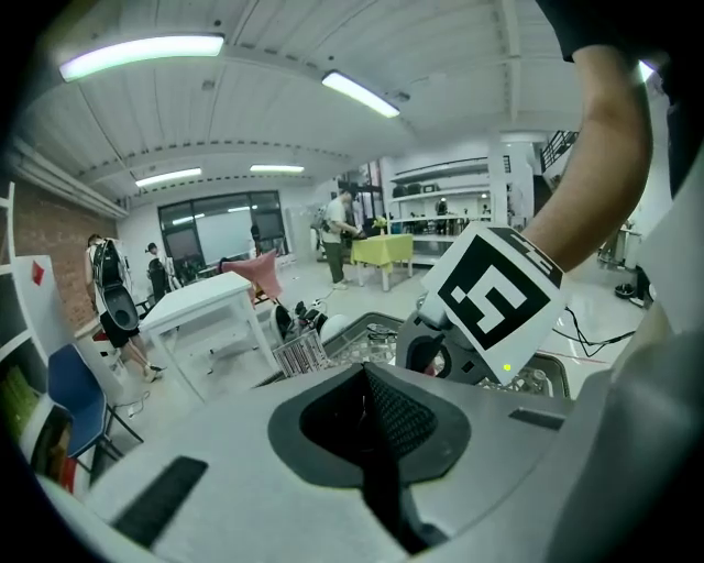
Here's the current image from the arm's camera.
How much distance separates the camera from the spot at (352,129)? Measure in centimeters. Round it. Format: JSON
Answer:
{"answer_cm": 239}
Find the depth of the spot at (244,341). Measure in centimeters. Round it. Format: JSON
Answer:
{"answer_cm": 156}
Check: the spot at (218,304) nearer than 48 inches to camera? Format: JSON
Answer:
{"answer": true}
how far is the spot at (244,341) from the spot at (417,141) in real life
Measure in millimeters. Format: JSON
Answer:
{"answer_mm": 4656}
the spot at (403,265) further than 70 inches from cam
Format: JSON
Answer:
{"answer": true}
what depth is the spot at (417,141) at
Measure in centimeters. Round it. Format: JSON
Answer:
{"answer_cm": 284}
